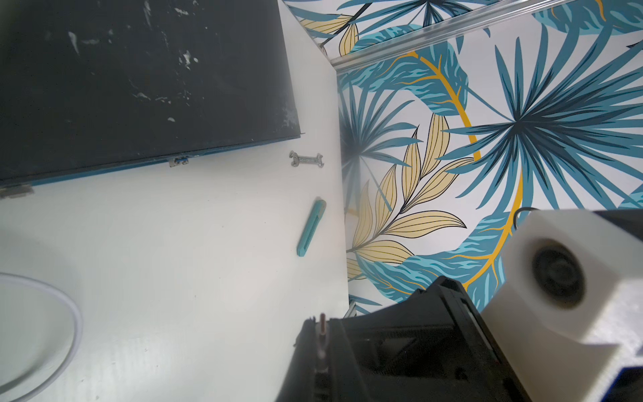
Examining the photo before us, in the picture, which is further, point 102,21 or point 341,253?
point 341,253

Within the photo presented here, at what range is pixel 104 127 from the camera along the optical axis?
15.3cm

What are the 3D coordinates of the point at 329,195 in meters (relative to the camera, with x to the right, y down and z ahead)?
(0.022, -0.011, 0.610)

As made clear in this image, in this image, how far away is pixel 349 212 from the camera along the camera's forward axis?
75.0 centimetres

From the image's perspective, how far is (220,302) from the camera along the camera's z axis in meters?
0.28

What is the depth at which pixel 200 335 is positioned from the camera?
25.5 cm

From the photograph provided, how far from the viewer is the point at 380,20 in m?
0.57

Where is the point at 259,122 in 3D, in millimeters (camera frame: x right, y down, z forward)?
(-82, -96, 298)

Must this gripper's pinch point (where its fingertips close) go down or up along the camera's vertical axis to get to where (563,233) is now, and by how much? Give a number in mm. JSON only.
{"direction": "up", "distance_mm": 40}

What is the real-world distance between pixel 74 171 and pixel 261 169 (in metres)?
0.23

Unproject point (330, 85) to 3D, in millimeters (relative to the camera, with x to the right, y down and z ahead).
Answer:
(27, -316, 663)

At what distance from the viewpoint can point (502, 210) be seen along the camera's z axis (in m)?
0.57

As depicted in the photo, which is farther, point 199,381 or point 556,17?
point 556,17

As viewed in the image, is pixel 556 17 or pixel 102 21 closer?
pixel 102 21

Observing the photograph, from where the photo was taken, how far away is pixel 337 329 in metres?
0.08

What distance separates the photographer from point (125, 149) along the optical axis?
0.16 metres

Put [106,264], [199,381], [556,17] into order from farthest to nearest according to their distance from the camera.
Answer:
[556,17] → [199,381] → [106,264]

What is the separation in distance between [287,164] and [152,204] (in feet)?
0.81

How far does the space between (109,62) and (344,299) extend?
672 millimetres

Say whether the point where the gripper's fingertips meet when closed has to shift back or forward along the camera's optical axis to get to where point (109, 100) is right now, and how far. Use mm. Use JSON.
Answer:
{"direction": "forward", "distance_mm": 61}

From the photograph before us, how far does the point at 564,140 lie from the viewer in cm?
51.8

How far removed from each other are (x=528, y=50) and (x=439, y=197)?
0.38 meters

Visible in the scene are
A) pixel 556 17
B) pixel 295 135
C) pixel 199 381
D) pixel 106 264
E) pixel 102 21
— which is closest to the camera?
pixel 102 21

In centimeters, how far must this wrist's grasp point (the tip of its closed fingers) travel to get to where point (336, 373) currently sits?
3.1

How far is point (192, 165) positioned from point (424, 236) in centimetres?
61.6

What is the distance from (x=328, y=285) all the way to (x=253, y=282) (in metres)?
0.28

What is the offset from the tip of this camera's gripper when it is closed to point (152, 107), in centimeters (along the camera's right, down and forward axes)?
(-13.7, -12.1, 8.6)
